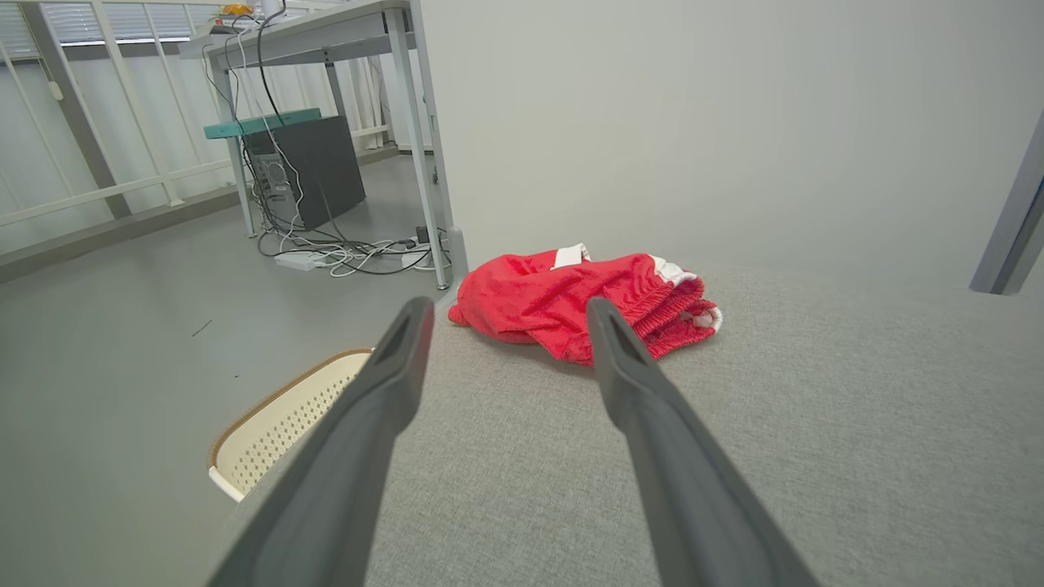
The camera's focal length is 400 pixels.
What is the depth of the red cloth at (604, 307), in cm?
35.3
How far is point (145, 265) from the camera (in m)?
1.786
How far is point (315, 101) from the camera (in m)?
2.855
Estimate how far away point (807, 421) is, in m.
0.240
